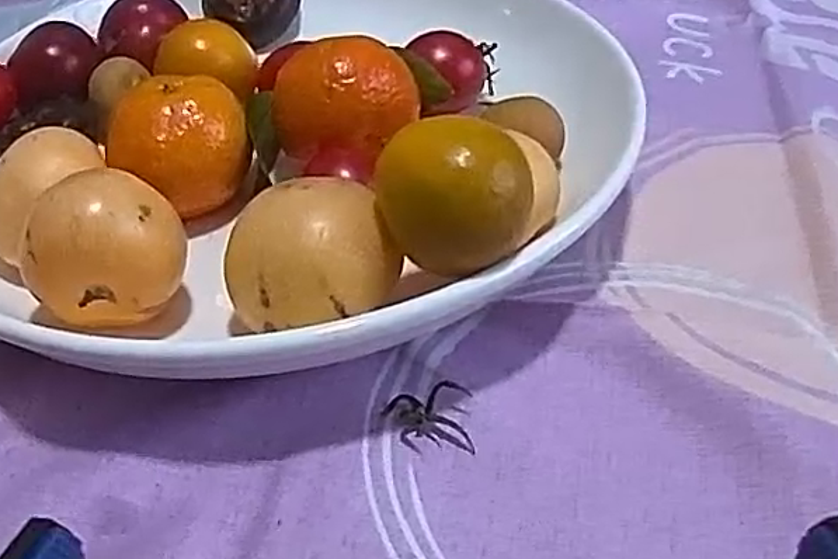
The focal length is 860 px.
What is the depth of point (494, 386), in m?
0.223
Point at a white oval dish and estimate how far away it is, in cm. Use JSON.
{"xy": [564, 38], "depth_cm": 31.4}
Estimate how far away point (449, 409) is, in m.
0.218
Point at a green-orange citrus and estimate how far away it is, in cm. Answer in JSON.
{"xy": [455, 195], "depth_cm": 19.3}
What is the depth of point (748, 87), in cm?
35.2
